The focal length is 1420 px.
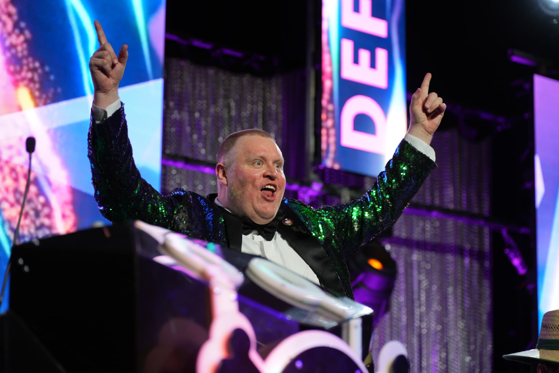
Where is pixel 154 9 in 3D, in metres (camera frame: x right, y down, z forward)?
(-0.61, -0.87, 6.94)

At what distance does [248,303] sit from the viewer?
1.90 m

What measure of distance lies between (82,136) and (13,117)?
13.2 inches

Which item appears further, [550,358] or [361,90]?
[361,90]

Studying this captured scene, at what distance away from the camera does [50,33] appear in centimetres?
637

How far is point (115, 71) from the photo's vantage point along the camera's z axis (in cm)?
317

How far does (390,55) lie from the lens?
9274 mm

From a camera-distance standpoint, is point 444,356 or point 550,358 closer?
point 550,358

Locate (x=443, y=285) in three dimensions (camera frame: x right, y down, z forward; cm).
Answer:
(125, 76, 1077)

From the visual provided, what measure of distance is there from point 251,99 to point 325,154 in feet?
3.49

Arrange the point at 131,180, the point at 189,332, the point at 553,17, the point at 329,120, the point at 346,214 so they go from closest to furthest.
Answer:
the point at 189,332 < the point at 131,180 < the point at 346,214 < the point at 329,120 < the point at 553,17

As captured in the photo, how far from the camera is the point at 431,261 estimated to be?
35.3 feet

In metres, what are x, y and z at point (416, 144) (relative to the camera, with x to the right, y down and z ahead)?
(0.39, -0.12, 4.02)

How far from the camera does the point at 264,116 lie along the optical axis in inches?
364

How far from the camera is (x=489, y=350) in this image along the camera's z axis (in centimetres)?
1091

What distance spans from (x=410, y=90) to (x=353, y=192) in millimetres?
1686

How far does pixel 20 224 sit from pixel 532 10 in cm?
538

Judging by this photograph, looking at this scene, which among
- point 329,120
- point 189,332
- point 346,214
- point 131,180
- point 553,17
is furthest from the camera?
point 553,17

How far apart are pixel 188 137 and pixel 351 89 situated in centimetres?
104

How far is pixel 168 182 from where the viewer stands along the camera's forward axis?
837 centimetres

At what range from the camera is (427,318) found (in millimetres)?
10555

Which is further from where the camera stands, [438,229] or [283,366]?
[438,229]

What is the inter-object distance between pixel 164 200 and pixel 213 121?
5.20 m
